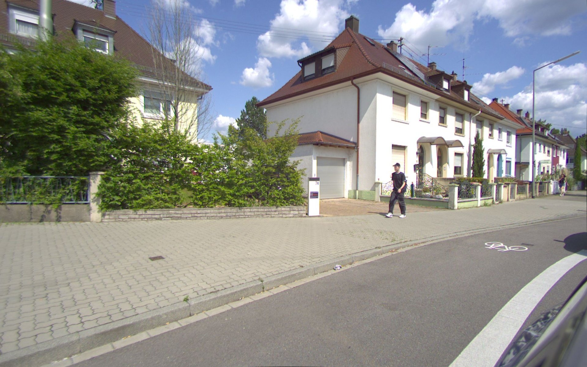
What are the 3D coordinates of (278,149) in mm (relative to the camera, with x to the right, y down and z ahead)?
(-353, -899, 9264)

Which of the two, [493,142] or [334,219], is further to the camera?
[493,142]

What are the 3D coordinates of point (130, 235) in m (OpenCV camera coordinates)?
(-3.33, 1.10, 6.34)

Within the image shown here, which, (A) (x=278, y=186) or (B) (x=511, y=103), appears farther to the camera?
(B) (x=511, y=103)

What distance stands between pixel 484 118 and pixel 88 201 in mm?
27865

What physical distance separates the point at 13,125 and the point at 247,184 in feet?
19.3

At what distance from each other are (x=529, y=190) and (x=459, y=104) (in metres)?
6.98

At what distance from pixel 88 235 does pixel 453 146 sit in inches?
861

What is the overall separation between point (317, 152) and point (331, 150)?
3.33ft

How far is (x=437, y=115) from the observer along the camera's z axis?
64.0 ft

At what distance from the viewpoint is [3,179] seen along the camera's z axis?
755cm

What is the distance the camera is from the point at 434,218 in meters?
9.96

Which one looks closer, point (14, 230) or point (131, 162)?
point (14, 230)

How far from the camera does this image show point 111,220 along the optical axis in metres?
7.85

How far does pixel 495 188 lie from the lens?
15.2 m

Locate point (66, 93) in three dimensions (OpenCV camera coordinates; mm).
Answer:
(-5401, -2010, 7344)

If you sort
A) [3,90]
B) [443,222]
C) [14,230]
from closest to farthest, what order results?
[14,230] < [3,90] < [443,222]

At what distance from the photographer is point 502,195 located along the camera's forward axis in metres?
16.0

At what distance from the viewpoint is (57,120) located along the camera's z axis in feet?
23.8

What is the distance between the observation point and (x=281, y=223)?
26.3 feet

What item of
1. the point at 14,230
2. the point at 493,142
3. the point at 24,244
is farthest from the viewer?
the point at 493,142

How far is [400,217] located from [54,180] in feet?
32.8

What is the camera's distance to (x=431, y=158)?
753 inches
